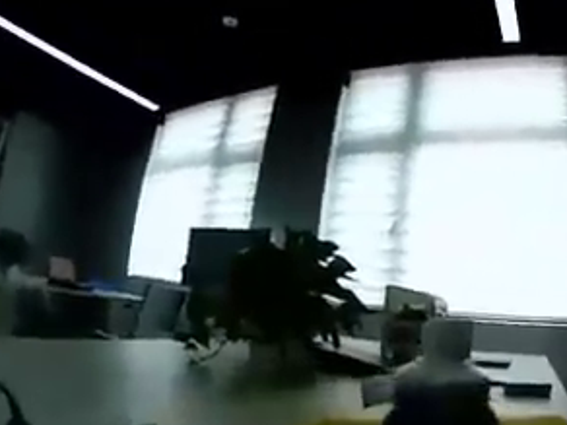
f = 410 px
- Check whether the distance from the camera to the spot at pixel (397,117) is below 1.6m. (Y/N)
- N
- What's the distance from my viewpoint to the spot at pixel (410,98)? Reply in plain English.
- The depth is 2.76m.
- Estimate how far the spot at pixel (218,98) lies from the spot at pixel (397,117) in the physical scene. Reply in plain English.
- They're about 1.89m apart.
